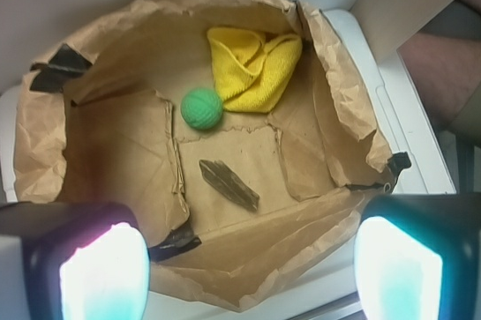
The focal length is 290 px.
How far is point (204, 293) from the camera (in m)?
0.15
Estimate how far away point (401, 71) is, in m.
0.32
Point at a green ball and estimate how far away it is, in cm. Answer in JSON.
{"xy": [201, 104], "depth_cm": 28.0}
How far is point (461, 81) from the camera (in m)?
0.38
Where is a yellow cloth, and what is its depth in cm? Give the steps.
Position in the image: (265, 69)
Endpoints: (252, 111), (254, 31)
Span in pixels = √((254 - 252)² + (111 - 31)²) = 80 px
Real span ≈ 7.8 cm
Depth = focal length × real span / span in pixels = 290 × 7.8 / 80 = 28.3 cm
